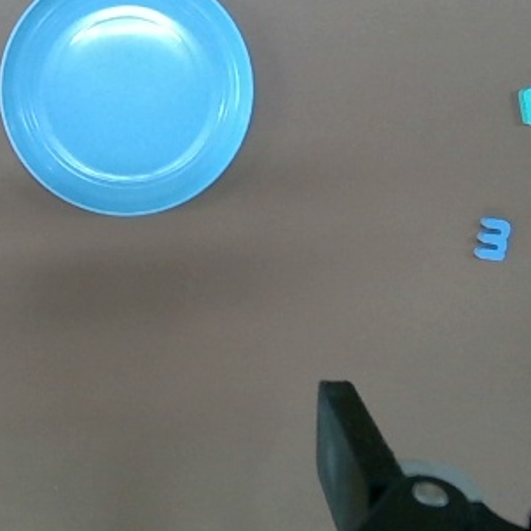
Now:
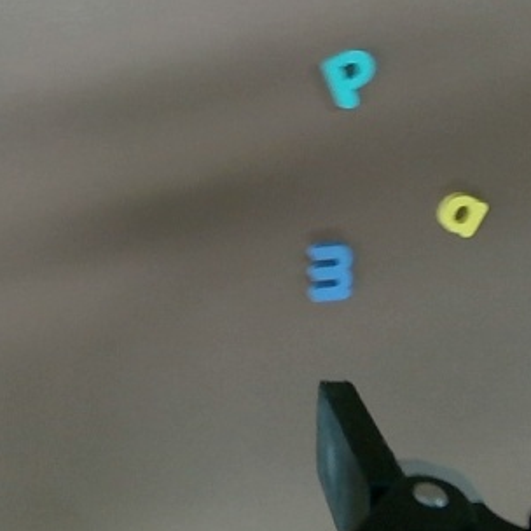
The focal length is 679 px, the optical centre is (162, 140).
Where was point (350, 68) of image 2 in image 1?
out of view
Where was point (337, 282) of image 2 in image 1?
[497, 247]
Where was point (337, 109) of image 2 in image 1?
[523, 124]
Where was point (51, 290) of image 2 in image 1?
[303, 213]
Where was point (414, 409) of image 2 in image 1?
[529, 357]
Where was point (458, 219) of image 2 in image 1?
out of view
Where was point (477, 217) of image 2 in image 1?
out of view
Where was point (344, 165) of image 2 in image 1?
[519, 164]
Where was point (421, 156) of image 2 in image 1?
out of view
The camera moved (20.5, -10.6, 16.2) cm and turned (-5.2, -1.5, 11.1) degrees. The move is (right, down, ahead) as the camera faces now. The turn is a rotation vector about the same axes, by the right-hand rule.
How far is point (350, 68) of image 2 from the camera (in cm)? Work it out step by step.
In image 1: out of view, so can't triangulate
Depth by eye ~ 38.8 cm
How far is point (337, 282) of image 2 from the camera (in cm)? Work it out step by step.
In image 1: (497, 247)
Lens distortion: small
With the camera's turn undone = (497, 247) rotated by (5.2, 1.5, -11.1) degrees = (526, 118)
Shift in x = 526 - 337 = 189 px
Pixels from centre = 526 - 162 = 364 px
Depth = (focal length * move right - pixels from centre * move ahead) / shift = (679 * 20.5 - 364 * 16.2) / 189 = (13919.5 - 5896.8) / 189 = 8022.7 / 189 = 42.4 cm
